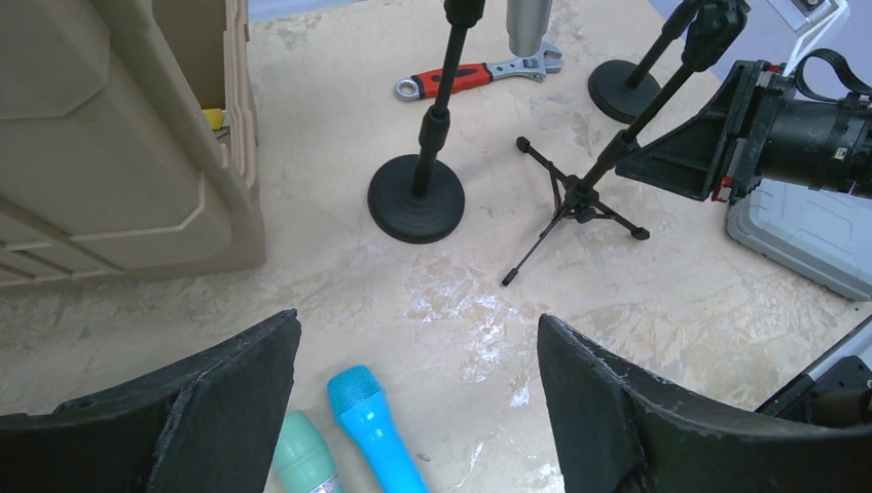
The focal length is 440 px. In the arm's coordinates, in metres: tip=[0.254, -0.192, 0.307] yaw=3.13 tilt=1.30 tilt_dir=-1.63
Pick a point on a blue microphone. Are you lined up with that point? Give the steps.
Blue microphone: pixel (358, 401)
Spot straight below the gripper: (384, 409)
Offset right in the image: about -0.022 m
Offset up in the image: about 0.006 m
Image right, in the arm's axes = (cos(yaw), sin(yaw)) = (cos(3.13), sin(3.13)) = (-1.000, 0.012)
Image up, in the arm's axes = (-sin(yaw), cos(yaw)) = (-0.012, -1.000)
Move = offset right * image right + offset up * image up = -0.022 * (-1.000, 0.012) + 0.006 * (-0.012, -1.000) = (0.022, -0.006) m
Goal = tip + move = (0.254, -0.192) + (0.022, -0.006) = (0.276, -0.198) m
Distance to move = sqrt(0.022^2 + (-0.006)^2) = 0.023 m
Lined up (within 0.02 m)? 0.023 >= 0.02, so no
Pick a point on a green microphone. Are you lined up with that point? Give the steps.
Green microphone: pixel (303, 466)
Spot straight below the gripper: (384, 409)
Offset right in the image: about -0.060 m
Offset up in the image: about -0.044 m
Image right, in the arm's axes = (cos(yaw), sin(yaw)) = (cos(3.13), sin(3.13)) = (-1.000, 0.012)
Image up, in the arm's axes = (-sin(yaw), cos(yaw)) = (-0.012, -1.000)
Move = offset right * image right + offset up * image up = -0.060 * (-1.000, 0.012) + (-0.044) * (-0.012, -1.000) = (0.061, 0.043) m
Goal = tip + move = (0.254, -0.192) + (0.061, 0.043) = (0.315, -0.149) m
Distance to move = sqrt(0.061^2 + 0.043^2) = 0.075 m
Lined up (within 0.02 m)? 0.075 >= 0.02, so no
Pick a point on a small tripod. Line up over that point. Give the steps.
Small tripod: pixel (706, 40)
Spot straight below the gripper: (384, 409)
Offset right in the image: about 0.180 m
Offset up in the image: about 0.195 m
Image right, in the arm's axes = (cos(yaw), sin(yaw)) = (cos(3.13), sin(3.13)) = (-1.000, 0.012)
Image up, in the arm's axes = (-sin(yaw), cos(yaw)) = (-0.012, -1.000)
Move = offset right * image right + offset up * image up = 0.180 * (-1.000, 0.012) + 0.195 * (-0.012, -1.000) = (-0.182, -0.193) m
Goal = tip + move = (0.254, -0.192) + (-0.182, -0.193) = (0.072, -0.385) m
Distance to move = sqrt((-0.182)^2 + (-0.193)^2) = 0.265 m
Lined up before moving (within 0.02 m)? 0.265 >= 0.02, so no
